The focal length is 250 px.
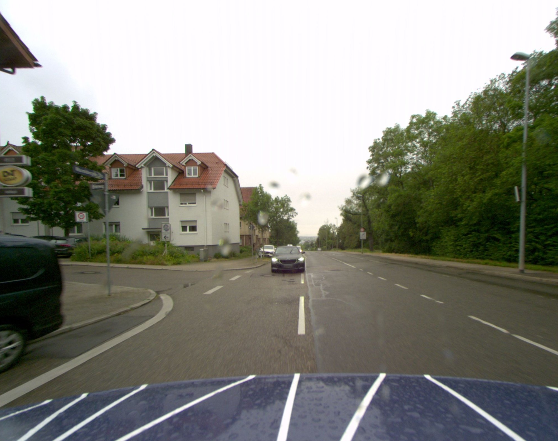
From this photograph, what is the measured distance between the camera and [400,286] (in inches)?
296

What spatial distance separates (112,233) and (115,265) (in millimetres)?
11264

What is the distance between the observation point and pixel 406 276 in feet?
31.9

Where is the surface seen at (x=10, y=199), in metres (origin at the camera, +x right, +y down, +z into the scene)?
(-8.65, -0.63, 9.05)

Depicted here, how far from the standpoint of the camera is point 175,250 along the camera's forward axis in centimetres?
1967

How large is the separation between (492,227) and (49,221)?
114 feet

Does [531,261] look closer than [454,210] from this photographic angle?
Yes

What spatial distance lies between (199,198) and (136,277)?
541 inches

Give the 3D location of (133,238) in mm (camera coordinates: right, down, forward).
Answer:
(-14145, 1845, 26007)

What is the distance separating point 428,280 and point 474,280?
5.12ft

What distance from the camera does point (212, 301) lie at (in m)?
7.75

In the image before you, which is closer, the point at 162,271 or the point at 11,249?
the point at 11,249

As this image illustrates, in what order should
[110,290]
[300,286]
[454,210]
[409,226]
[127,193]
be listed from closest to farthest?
1. [300,286]
2. [110,290]
3. [454,210]
4. [127,193]
5. [409,226]

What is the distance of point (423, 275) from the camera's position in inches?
382

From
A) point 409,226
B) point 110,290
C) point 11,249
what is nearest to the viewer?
point 11,249

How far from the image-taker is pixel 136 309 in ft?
23.2

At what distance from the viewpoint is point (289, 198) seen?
4192 centimetres

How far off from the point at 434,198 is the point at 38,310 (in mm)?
25875

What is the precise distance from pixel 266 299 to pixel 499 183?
1649cm

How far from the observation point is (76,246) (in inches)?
729

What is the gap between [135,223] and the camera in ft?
85.5

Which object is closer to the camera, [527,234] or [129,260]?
[527,234]

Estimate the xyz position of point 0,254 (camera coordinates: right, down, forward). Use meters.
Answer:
(-3.68, 0.47, 3.64)
